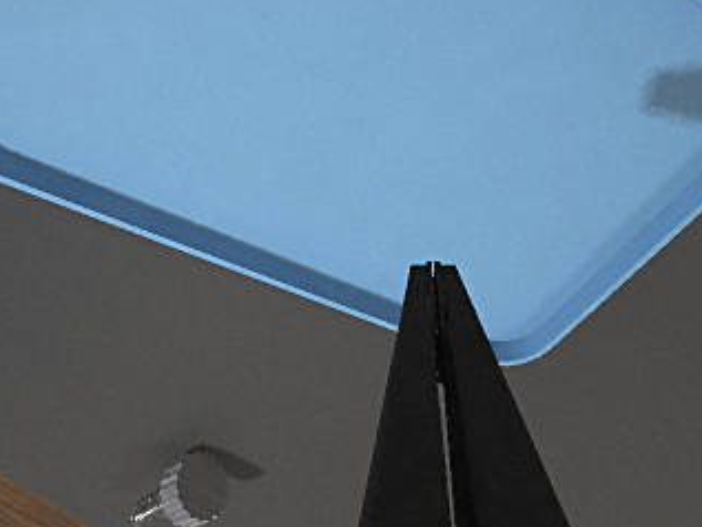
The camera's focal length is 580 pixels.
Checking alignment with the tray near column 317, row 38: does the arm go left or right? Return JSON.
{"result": "left"}

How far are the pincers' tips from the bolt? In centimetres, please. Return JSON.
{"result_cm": 27.9}

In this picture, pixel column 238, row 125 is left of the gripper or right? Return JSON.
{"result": "left"}

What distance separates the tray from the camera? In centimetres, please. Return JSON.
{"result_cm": 19.8}

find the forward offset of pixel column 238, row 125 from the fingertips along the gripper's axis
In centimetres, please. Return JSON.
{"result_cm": 10.2}

